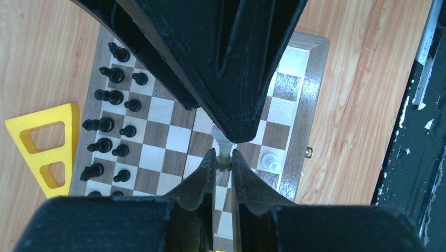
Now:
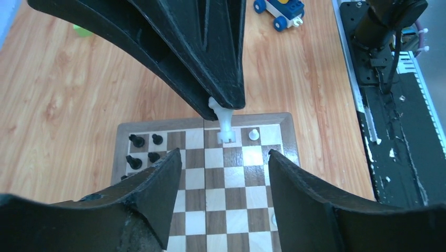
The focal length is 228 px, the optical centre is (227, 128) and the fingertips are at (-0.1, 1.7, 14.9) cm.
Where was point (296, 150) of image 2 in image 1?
[318, 89]
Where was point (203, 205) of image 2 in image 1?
[191, 122]
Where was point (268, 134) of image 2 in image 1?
[291, 60]
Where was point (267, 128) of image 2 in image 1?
[292, 52]
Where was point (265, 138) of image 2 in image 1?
[286, 65]
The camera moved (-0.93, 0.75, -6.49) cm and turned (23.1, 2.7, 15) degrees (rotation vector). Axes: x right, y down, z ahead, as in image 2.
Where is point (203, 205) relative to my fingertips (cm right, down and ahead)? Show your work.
Match in image 1: (191, 122)
Lens distortion: small
Corrected for the turn = (191, 122) rotated by (-23.1, -2.7, -15) degrees = (189, 230)
Shift in y = 230 - 205 = 25 px
Pixels from centre = 230 - 128 = 102 px
Depth = (focal length * move down - pixels from centre * move ahead) / shift = (228 * 0.75 - 102 * (-6.49)) / 25 = (171 - (-661.98)) / 25 = 832.98 / 25 = 33.3 cm
Right of the camera = (x - centre x) * depth / focal length = (203 - 227) * 33.3 / 228 = -3.5 cm
Down from the camera = (y - centre y) * depth / focal length = (205 - 128) * 33.3 / 228 = 11.2 cm
From the fingertips = (right, down, depth) - fingertips = (-3.5, 11.2, 33.3) - (-0.1, 1.7, 14.9) = (-3.4, 9.5, 18.4) cm
Between the fingers? no
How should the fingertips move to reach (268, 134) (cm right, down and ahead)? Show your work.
Match in image 1: (291, 60)
Lens distortion: small
Corrected for the turn = (291, 60) rotated by (-23.1, -2.7, -15) degrees = (270, 141)
Shift in y = 141 - 134 = 7 px, too small to triangulate
Depth by eye ≈ 36.0 cm
Right of the camera = (x - centre x) * depth / focal length = (268 - 227) * 36.0 / 228 = 6.5 cm
Down from the camera = (y - centre y) * depth / focal length = (134 - 128) * 36.0 / 228 = 0.9 cm
From the fingertips = (right, down, depth) - fingertips = (6.5, 0.9, 36.0) - (-0.1, 1.7, 14.9) = (6.6, -0.8, 21.1) cm
Between the fingers? no
